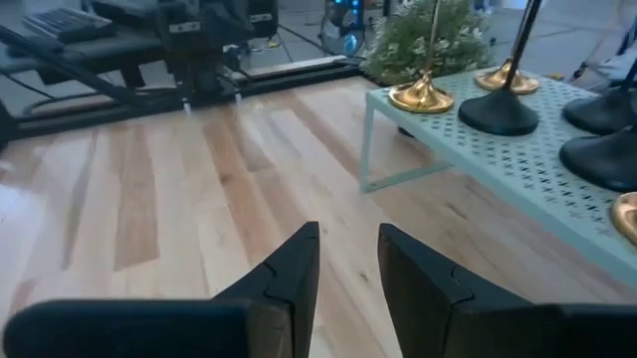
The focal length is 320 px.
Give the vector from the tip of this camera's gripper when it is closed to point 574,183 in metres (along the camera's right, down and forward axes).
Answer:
(0.165, -0.017, 0.111)

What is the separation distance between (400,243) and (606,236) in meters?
0.167

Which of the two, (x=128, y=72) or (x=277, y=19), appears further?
(x=128, y=72)

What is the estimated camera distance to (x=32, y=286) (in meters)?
0.325

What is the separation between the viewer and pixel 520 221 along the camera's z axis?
375 mm

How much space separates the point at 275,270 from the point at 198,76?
2.210ft

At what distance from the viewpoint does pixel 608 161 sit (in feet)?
0.707

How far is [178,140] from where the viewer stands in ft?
1.834

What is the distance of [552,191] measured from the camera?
21.3cm

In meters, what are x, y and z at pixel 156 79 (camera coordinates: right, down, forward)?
(-0.481, -0.303, 0.960)

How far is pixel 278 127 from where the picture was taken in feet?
1.922

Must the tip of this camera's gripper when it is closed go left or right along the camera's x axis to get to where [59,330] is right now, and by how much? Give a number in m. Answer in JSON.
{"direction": "left", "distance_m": 0.040}

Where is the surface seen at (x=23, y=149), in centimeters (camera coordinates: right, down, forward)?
(-50.7, -5.3, 55.4)

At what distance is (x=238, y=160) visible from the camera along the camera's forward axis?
50.3cm

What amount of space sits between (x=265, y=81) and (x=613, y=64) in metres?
3.471

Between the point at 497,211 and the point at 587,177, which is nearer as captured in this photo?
the point at 587,177

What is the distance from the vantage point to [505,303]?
2.26 inches

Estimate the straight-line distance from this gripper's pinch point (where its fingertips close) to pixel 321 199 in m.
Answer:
0.312

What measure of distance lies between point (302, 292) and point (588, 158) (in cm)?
25.0

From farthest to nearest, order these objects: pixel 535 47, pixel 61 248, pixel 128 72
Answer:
pixel 535 47 → pixel 128 72 → pixel 61 248

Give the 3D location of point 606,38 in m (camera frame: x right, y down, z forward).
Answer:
(2.796, -1.383, 3.131)

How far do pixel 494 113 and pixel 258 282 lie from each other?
0.928 feet

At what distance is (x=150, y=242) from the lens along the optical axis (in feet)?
1.213

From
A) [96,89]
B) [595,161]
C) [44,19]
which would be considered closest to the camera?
[595,161]

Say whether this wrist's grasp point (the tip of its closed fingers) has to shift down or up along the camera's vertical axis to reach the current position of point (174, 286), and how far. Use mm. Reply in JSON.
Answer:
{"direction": "down", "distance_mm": 87}

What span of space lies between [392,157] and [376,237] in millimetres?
170

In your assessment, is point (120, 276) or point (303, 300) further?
point (120, 276)
